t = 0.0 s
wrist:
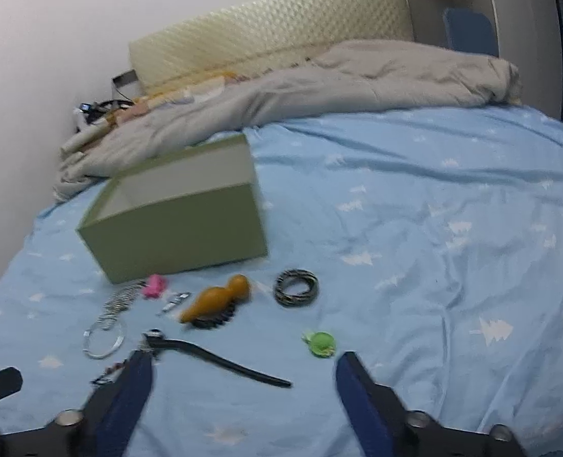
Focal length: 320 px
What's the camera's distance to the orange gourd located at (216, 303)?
Somewhere near 32.2 cm.
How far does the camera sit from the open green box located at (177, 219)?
36.7 cm from the camera.
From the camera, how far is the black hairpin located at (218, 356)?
About 27.6 cm.
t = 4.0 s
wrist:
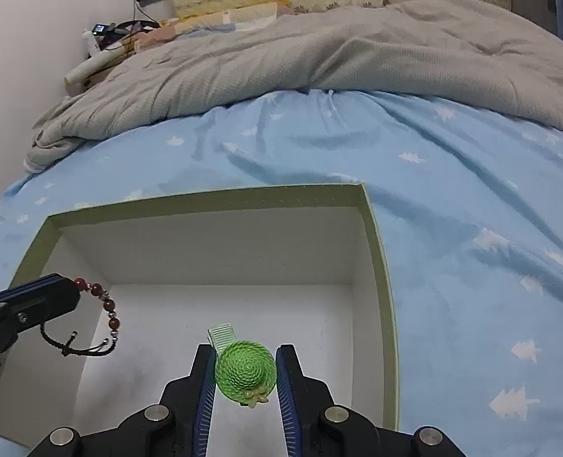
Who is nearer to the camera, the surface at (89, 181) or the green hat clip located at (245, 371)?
Looks like the green hat clip located at (245, 371).
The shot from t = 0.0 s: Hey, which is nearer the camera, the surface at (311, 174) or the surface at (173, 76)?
The surface at (311, 174), it seems.
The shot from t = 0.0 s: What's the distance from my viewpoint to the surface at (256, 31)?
163.3 cm from the camera.
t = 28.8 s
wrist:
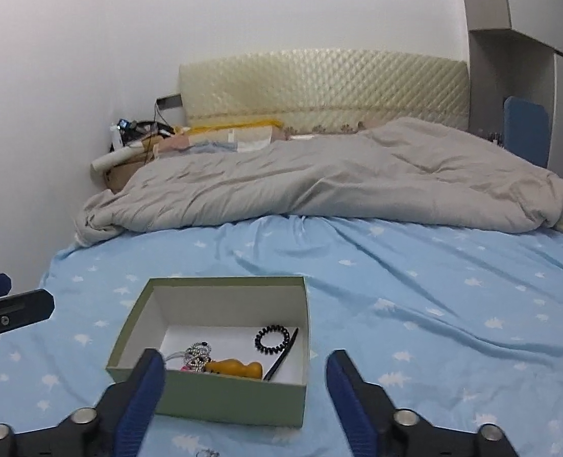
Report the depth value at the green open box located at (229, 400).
Looks like 31.8 cm.
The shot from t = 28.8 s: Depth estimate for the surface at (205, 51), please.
Depth: 168.6 cm.
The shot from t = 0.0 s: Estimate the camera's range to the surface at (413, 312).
The camera is 28.2 cm from the surface at (413, 312).
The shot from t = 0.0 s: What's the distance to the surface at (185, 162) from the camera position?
It's about 50.4 cm away.
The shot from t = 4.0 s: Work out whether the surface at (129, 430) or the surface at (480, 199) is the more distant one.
The surface at (480, 199) is further.
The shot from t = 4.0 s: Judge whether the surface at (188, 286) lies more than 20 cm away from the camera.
Yes.
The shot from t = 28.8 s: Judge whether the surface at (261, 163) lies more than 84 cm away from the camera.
Yes.
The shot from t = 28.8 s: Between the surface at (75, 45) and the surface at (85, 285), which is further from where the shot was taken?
The surface at (75, 45) is further.
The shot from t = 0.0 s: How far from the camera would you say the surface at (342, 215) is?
I'd estimate 44.6 cm.
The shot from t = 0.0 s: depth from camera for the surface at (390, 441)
I'd say 6.3 cm.
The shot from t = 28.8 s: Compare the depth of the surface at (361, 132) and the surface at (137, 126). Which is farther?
The surface at (137, 126), by depth.
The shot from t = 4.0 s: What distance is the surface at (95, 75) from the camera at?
About 120.2 cm.
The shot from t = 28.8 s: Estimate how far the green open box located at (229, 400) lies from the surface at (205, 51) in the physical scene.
It comes to 193.0 cm.
